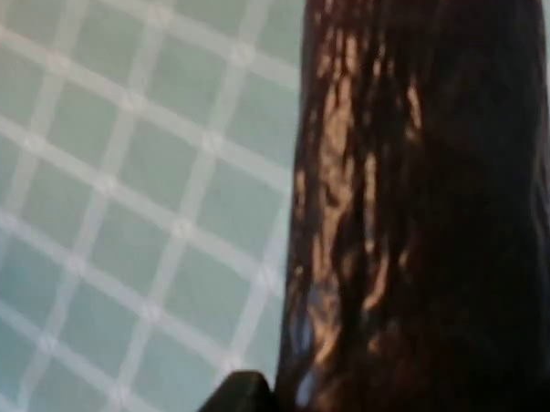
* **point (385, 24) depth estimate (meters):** 0.10
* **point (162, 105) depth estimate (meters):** 0.38
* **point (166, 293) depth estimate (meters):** 0.38
